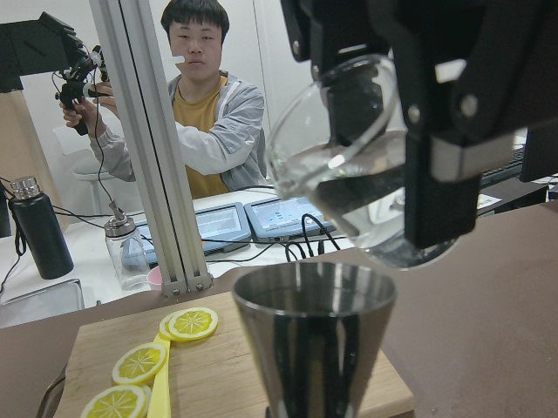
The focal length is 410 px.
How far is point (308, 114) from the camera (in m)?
0.158
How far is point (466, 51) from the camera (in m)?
0.107
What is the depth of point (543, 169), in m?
0.740
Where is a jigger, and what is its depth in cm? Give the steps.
Location: (315, 318)
Endpoints: (248, 340), (380, 340)
Apparent size = 380 - 248 = 132 px
True size ≈ 4.2 cm
Distance from the camera = focal length × true size / apparent size = 410 × 4.2 / 132 = 13.0 cm
